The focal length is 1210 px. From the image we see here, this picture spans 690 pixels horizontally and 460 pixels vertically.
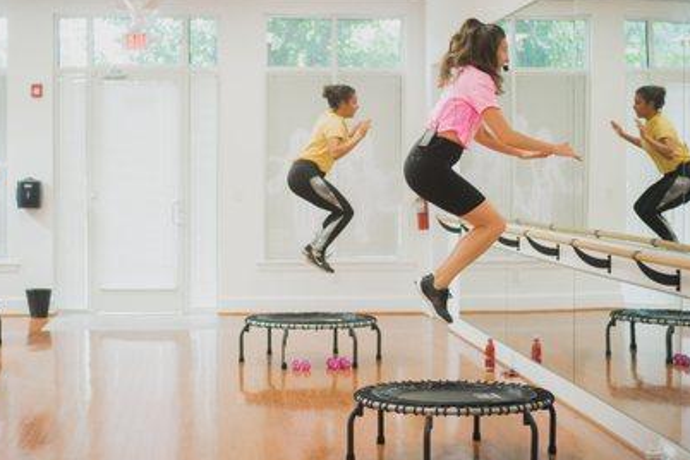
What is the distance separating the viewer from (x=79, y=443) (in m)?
6.49

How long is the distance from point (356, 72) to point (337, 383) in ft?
16.4

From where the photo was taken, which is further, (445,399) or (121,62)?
(121,62)

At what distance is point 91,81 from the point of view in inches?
489

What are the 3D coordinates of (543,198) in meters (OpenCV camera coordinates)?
(1.40, -0.22, 8.60)

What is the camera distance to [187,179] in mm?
12567

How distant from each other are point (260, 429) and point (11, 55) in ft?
22.4

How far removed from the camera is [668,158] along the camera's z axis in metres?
6.25

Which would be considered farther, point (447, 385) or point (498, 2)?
point (498, 2)

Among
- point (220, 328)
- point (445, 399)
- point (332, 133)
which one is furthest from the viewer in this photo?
point (220, 328)

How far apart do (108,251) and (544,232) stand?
5.77 metres

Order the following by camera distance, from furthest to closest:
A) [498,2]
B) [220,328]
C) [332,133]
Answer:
[220,328], [498,2], [332,133]

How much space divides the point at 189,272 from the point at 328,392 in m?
4.83

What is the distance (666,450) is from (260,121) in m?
7.28

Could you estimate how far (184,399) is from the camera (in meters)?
7.81

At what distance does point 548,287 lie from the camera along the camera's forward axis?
27.6 ft

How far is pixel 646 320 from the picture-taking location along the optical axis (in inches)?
253

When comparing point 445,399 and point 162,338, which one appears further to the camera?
point 162,338

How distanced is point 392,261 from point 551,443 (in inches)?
261

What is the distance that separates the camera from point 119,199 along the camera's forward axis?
493 inches

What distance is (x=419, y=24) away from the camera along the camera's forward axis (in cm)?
1264

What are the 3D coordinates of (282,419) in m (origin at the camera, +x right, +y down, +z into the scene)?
(-0.37, 1.12, 7.19)

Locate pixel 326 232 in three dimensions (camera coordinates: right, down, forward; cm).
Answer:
(-13, 2, 843)
